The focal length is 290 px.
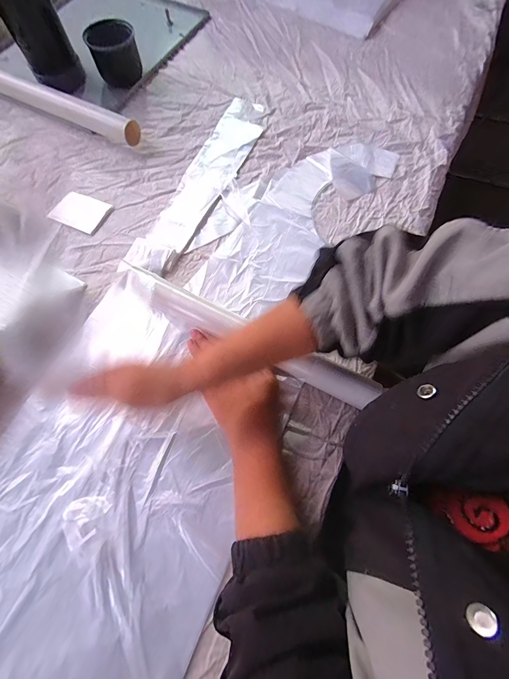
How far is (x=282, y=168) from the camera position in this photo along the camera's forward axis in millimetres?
508

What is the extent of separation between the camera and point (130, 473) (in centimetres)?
34.1

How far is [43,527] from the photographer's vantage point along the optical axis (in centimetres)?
32.0

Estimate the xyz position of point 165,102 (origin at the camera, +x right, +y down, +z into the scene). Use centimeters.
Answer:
(-17.4, -45.9, 56.7)

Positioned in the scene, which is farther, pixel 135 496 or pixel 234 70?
pixel 234 70

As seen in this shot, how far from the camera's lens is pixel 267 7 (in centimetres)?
65.3

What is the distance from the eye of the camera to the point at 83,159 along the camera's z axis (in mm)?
521

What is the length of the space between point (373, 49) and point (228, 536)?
89.9 cm

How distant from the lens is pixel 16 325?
1.195ft

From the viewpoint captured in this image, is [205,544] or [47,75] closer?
[205,544]

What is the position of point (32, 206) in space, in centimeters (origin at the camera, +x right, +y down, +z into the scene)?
(-35.9, -21.5, 47.2)

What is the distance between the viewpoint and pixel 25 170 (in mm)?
510

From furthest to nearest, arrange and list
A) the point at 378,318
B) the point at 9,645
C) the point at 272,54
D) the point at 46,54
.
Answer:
the point at 272,54 → the point at 46,54 → the point at 9,645 → the point at 378,318

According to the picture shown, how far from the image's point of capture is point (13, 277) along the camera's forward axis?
39.3cm

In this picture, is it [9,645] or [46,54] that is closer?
[9,645]

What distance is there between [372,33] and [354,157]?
363 millimetres

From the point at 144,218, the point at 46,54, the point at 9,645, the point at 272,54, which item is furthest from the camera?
the point at 272,54

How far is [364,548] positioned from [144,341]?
333 millimetres

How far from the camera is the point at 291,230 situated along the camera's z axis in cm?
46.0

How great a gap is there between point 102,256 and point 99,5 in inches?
28.76

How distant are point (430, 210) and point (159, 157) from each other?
474mm

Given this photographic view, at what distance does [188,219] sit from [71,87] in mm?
412

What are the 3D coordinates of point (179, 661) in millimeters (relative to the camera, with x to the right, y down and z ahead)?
(-72, 311, 282)
